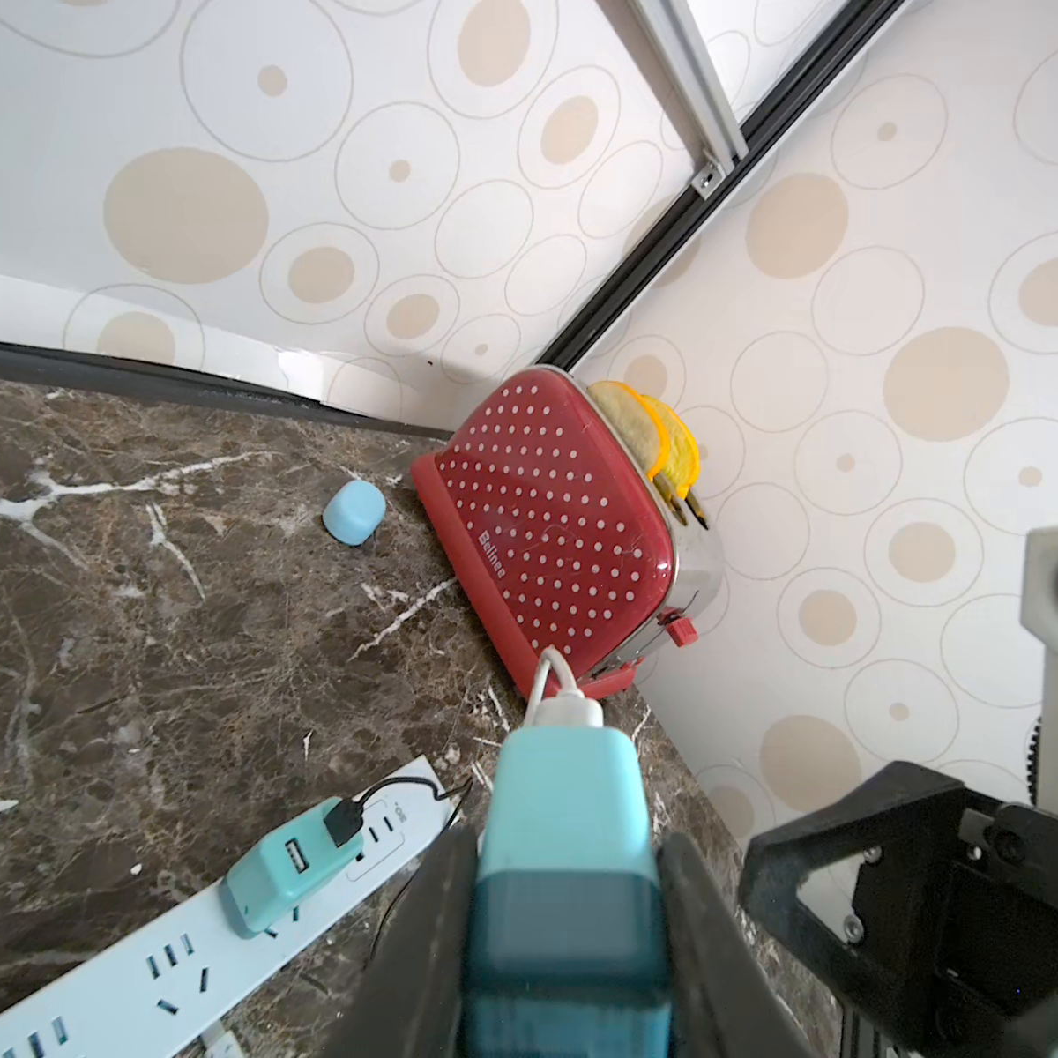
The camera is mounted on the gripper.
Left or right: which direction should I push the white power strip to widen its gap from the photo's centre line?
left
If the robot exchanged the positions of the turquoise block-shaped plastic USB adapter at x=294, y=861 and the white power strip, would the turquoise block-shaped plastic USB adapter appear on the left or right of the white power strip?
left
